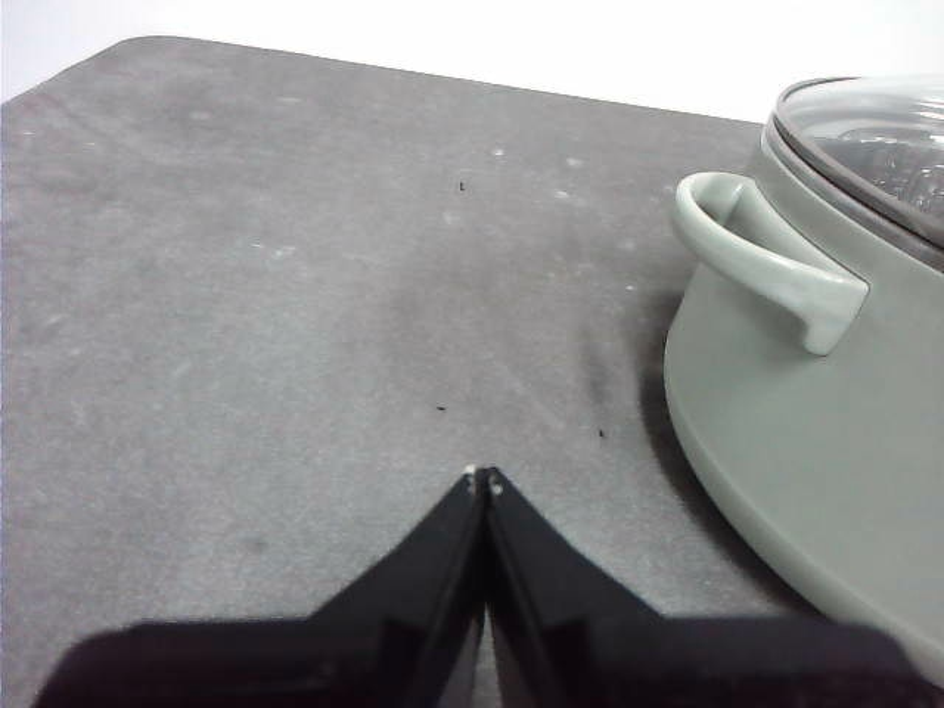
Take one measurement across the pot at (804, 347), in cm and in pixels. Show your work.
Real span ~ 19.6 cm
Edge pixels: (804, 83), (804, 595)
Apparent span = 595 - 83 = 512 px
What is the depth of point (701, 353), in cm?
25.1
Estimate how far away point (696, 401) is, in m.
0.250
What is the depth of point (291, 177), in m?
0.458
